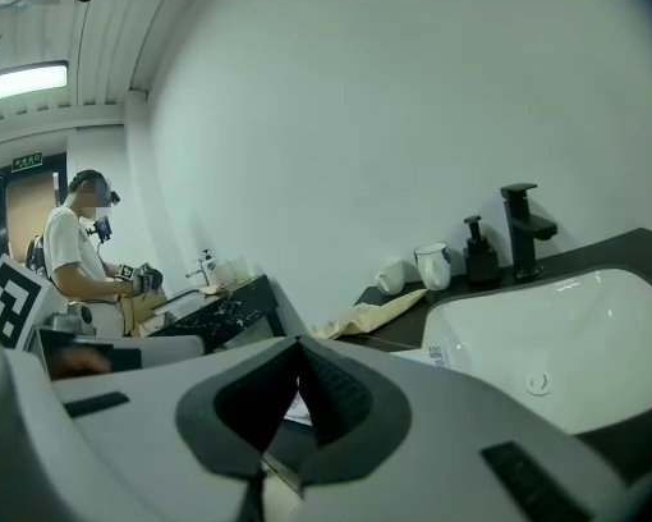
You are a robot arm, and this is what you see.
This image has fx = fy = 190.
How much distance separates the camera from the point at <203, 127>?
69.0 centimetres
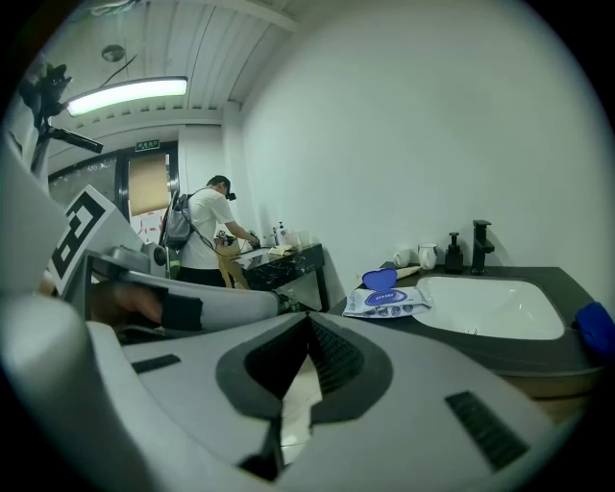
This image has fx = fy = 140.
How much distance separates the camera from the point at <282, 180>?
109.5 centimetres
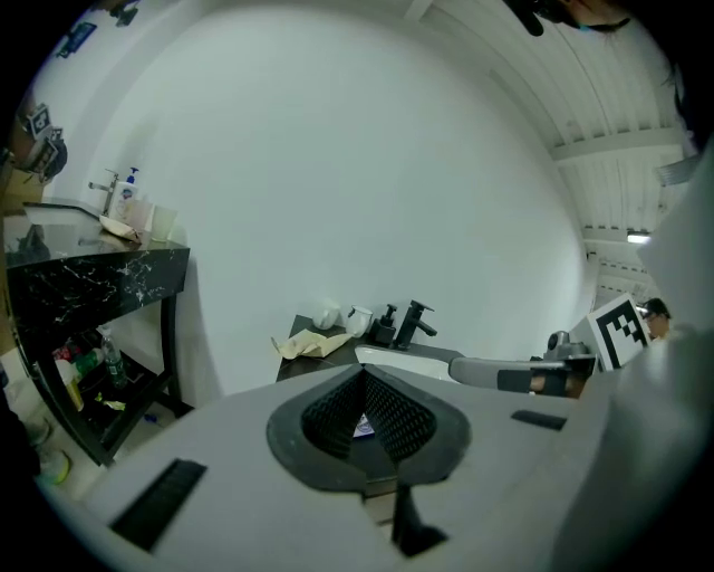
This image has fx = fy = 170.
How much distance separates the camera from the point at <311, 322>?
51.7 centimetres
